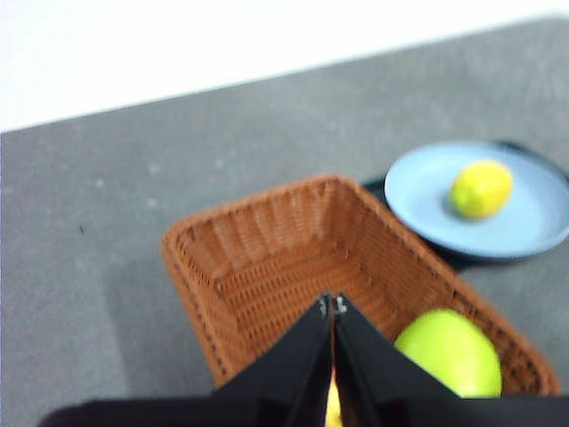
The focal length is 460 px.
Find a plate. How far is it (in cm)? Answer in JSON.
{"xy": [538, 217], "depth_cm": 50.2}
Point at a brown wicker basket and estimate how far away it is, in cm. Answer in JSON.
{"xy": [251, 260], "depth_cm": 44.7}
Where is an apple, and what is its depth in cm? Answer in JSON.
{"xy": [442, 341], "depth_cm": 29.6}
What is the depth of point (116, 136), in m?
0.645
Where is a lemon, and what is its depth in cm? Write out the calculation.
Location: (481, 190)
Edges: (458, 212), (504, 166)
Size in the image = √((504 - 458)² + (212 - 166)²) = 65 px
Actual size ≈ 7.2 cm
Depth = focal length · actual size / size in the image = 460 · 7.2 / 65 = 51.0 cm
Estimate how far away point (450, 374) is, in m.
0.278
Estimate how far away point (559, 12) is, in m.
1.063
